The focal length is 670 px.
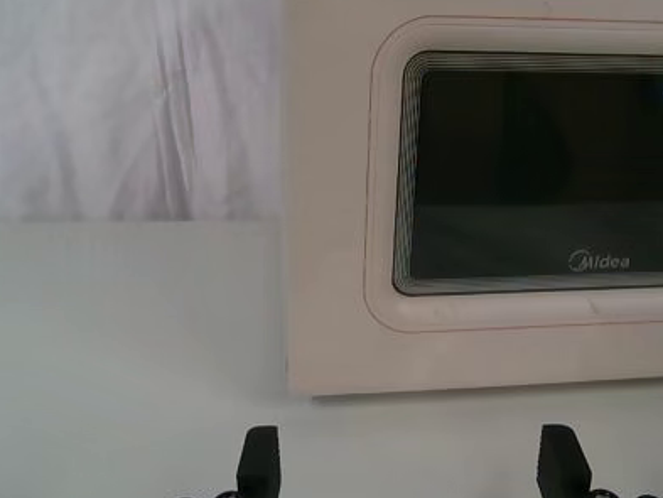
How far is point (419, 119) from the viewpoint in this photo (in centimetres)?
30.7

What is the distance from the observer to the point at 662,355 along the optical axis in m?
0.377

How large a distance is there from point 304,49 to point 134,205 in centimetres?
45.3

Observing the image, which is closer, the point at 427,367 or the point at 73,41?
the point at 427,367

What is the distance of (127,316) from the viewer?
0.481 metres

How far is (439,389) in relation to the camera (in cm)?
37.7

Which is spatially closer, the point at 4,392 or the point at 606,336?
the point at 606,336

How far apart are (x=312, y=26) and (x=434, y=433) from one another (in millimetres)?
222

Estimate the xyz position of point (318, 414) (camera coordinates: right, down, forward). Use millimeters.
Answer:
(-7, 93, 383)

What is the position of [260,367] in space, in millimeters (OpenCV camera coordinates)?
(-44, 74, 425)

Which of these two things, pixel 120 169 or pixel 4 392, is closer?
pixel 4 392

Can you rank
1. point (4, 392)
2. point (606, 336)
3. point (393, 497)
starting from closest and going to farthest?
point (393, 497)
point (606, 336)
point (4, 392)

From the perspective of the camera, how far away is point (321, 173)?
310mm

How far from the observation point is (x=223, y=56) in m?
0.638

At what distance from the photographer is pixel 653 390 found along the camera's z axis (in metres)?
0.390

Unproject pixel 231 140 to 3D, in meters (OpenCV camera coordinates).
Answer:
(-0.099, -0.109, 0.673)

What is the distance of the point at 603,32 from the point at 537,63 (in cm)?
3.2

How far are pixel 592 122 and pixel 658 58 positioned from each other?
4.2cm

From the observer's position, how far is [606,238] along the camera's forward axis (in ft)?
1.145

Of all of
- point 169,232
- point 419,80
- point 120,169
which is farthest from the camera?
point 120,169

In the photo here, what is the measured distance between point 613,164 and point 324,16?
6.47 inches

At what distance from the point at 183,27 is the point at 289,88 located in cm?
38.1

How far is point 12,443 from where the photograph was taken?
36.8 cm
